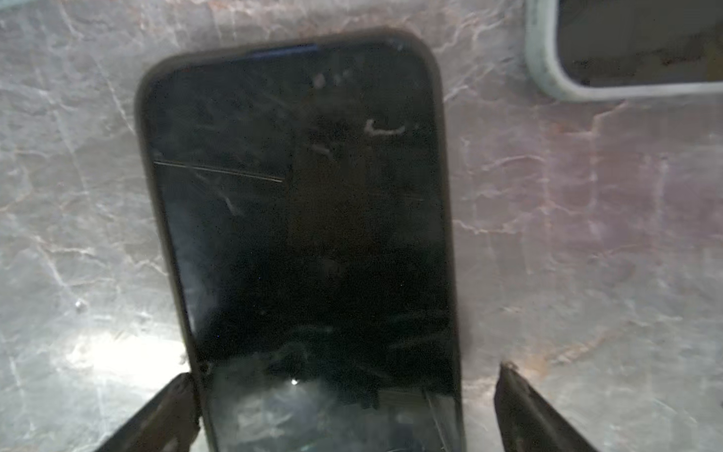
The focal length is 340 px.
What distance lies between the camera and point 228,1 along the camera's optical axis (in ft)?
0.27

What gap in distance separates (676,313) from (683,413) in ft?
0.12

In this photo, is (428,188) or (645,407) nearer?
(428,188)

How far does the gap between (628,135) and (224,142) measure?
0.371 feet

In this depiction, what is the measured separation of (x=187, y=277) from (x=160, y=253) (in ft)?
0.05

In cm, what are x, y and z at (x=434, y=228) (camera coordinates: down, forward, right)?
(0.0, 9.0, 1.9)

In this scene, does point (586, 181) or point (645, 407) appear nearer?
point (586, 181)

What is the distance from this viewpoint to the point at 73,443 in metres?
0.10

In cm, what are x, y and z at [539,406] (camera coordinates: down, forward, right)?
(3.9, 8.4, 4.1)

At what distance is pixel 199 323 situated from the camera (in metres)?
0.09

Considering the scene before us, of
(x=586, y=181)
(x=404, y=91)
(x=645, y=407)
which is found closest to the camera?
(x=404, y=91)

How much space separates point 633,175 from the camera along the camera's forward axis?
10.3 centimetres

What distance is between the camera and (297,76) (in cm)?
7.9

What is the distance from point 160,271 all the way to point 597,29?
131 millimetres

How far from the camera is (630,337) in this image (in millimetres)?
116

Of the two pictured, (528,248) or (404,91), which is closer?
(404,91)

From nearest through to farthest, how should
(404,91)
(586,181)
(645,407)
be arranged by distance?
(404,91)
(586,181)
(645,407)

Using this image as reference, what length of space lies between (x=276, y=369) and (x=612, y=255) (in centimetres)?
10.5

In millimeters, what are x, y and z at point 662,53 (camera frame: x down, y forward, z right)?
(-41, 86, 76)

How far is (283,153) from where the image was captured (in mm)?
83

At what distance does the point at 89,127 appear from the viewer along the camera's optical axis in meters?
0.09

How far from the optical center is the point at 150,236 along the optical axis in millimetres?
94

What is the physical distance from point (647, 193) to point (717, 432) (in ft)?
0.28
